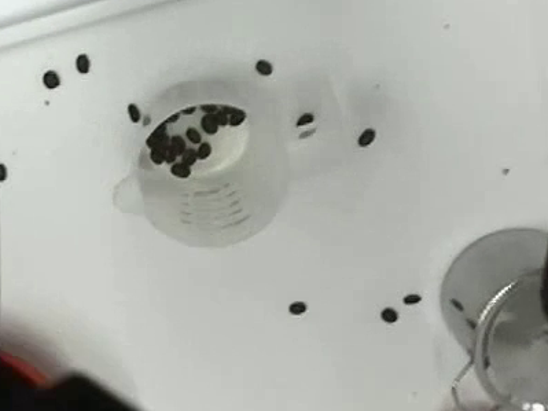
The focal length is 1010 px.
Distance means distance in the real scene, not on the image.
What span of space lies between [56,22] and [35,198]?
0.377 feet

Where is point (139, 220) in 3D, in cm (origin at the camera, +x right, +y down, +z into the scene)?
(-8.4, 1.0, 63.1)

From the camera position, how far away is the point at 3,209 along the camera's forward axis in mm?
615

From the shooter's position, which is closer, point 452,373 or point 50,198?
point 50,198

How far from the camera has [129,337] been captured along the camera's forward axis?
2.160 feet

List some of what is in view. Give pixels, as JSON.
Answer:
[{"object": "clear measuring cup", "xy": [209, 197]}]

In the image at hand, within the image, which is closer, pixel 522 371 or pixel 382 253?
pixel 522 371

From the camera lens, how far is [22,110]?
1.947ft

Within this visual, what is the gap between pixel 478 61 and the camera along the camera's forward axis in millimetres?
622

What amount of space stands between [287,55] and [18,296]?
22.9cm

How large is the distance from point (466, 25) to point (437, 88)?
0.040 meters

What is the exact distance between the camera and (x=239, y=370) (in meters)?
0.674

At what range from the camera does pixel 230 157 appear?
607 mm

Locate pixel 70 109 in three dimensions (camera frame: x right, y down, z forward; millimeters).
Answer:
(-122, -58, 598)

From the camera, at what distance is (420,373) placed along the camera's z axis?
0.689 metres

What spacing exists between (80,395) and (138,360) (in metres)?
0.577

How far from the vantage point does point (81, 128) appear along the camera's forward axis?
1.980 feet
